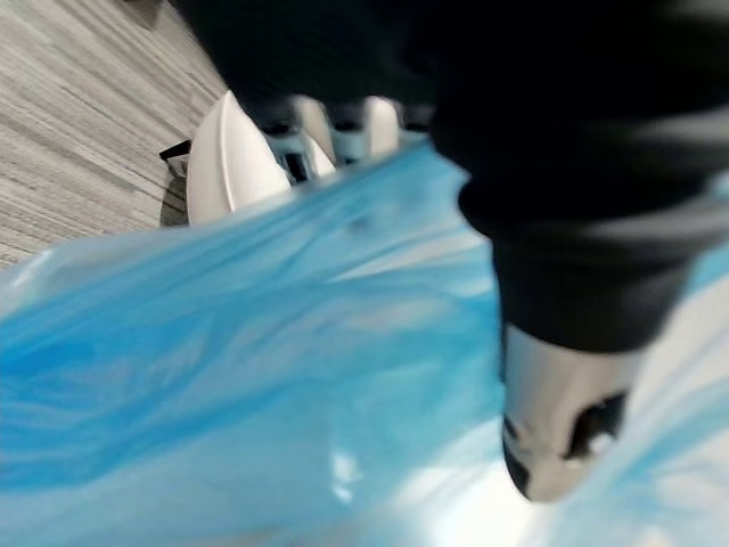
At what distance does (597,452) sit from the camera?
0.076m

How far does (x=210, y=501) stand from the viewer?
5.28 inches

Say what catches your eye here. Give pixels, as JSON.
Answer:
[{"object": "bag", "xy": [285, 375]}]

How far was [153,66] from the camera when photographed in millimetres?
1119

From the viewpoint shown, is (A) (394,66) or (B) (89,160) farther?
(B) (89,160)

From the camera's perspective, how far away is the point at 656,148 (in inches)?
1.71

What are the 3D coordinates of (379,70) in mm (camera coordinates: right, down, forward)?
(1, -40, 64)

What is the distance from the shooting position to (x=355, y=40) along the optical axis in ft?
0.199

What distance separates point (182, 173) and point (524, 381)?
116.5 centimetres

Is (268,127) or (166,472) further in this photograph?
(166,472)

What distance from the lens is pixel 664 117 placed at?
43mm

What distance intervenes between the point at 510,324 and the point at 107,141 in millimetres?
1088

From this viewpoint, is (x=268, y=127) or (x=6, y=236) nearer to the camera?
(x=268, y=127)

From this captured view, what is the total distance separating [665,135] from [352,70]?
5.3 centimetres

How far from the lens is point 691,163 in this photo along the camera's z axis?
1.72 inches

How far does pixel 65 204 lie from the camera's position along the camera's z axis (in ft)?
2.274

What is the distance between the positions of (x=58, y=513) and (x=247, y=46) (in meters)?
0.179

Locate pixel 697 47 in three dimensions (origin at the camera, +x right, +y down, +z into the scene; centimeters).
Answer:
(3.7, -2.7, 3.9)
